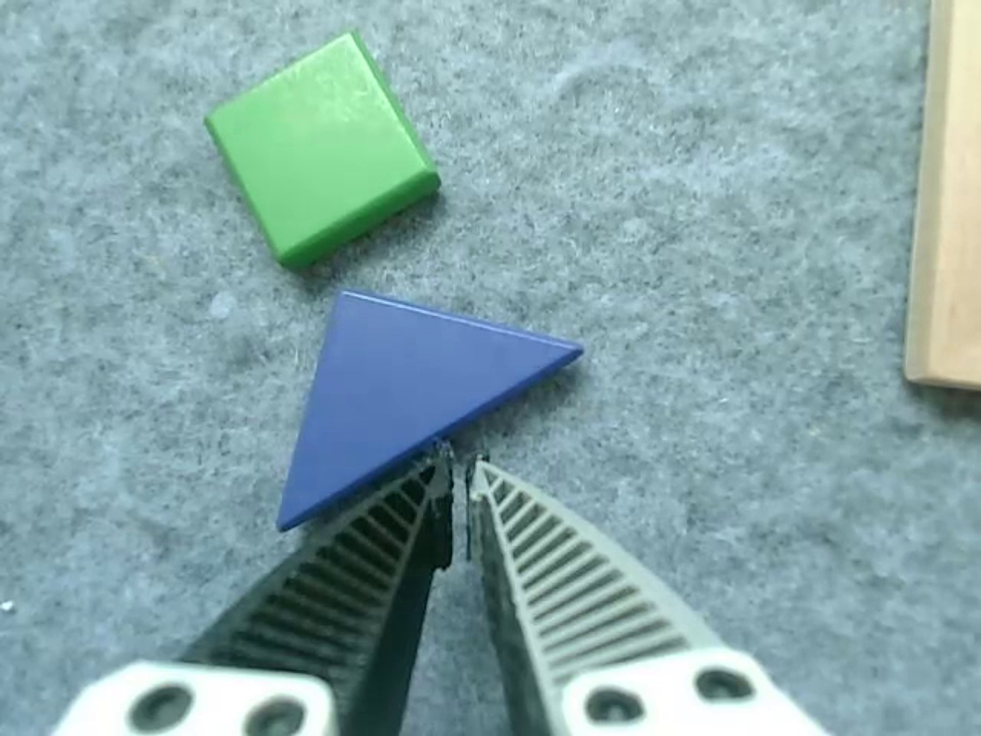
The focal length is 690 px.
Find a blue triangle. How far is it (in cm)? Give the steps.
Position in the image: (406, 391)
Opposite edges: (343, 291), (433, 441)
Apparent span = √((433 - 343)² + (441 - 291)²) = 175 px
Real span ≈ 3.3 cm
Depth = focal length × real span / apparent span = 690 × 3.3 / 175 = 13.0 cm
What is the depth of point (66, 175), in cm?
14.8
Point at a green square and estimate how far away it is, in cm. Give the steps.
Position in the image: (324, 146)
Opposite edges: (277, 74), (367, 230)
Apparent span = √((367 - 277)² + (230 - 74)²) = 180 px
Real span ≈ 3.6 cm
Depth = focal length × real span / apparent span = 690 × 3.6 / 180 = 13.8 cm
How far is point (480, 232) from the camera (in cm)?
13.9
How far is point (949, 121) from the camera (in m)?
0.123
